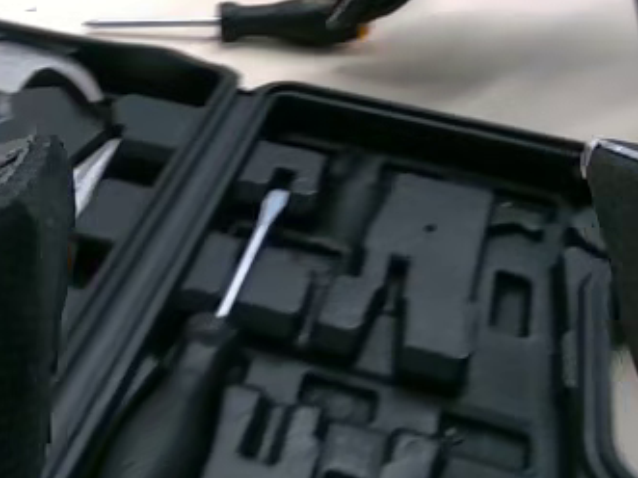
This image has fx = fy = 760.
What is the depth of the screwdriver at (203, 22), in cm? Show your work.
Physical size ≈ 13.4 cm
Endpoints: (87, 22), (326, 22)
Apparent size = 326 - 87 = 239 px
Depth = focal length × physical size / apparent size = 760 × 13.4 / 239 = 42.6 cm
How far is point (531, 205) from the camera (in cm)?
31.7
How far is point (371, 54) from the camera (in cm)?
41.1
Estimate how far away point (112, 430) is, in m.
0.21
